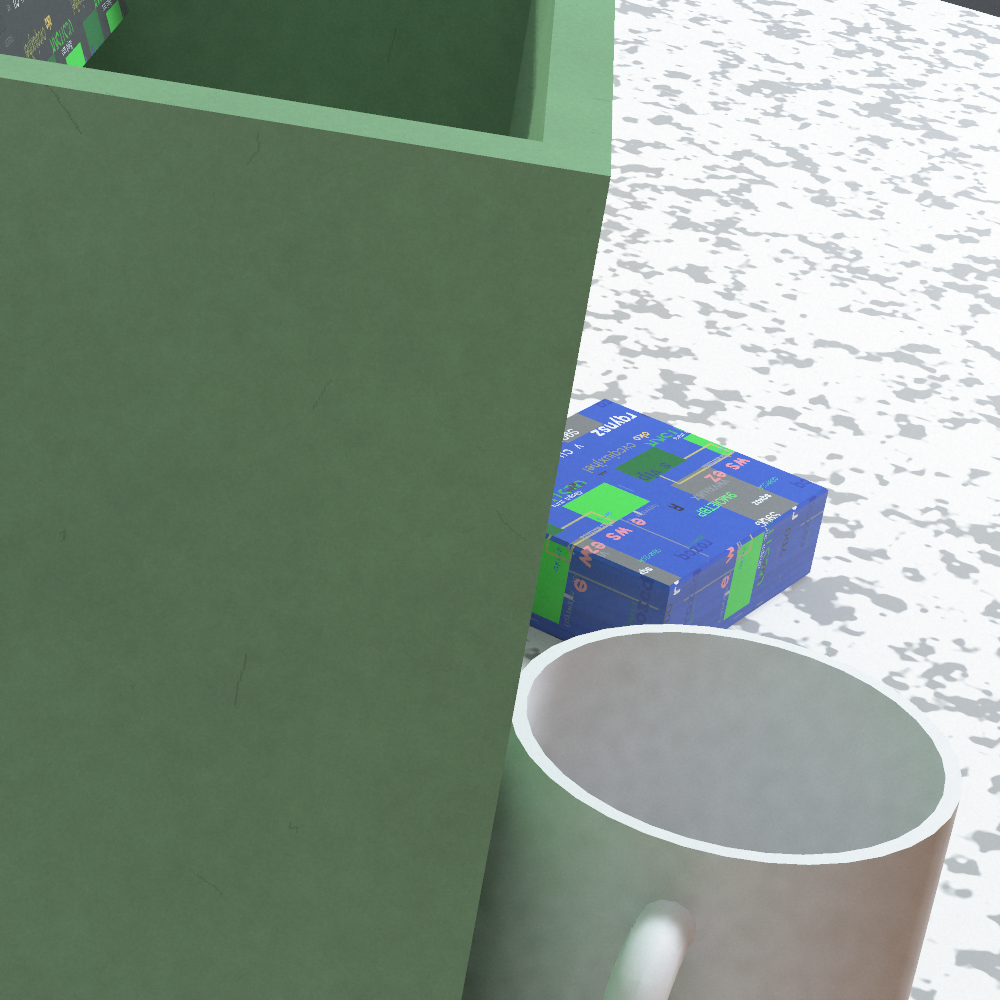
Operator: please estimate depth for the box near (666, 528)
[cm]
Robot: 75.7
Operator: Estimate how far from the lens pixel (499, 399) is. [cm]
Robot: 41.0
Operator: From the camera's viewpoint, is pixel (6, 828) closer in than pixel (724, 805)? Write 1 for yes and 0 for no.
Robot: 1
Operator: pixel (690, 832) further than 90 cm from cam
Write 1 for yes and 0 for no.
Robot: 0
Operator: Range to pixel (998, 171)? [cm]
Robot: 112.4
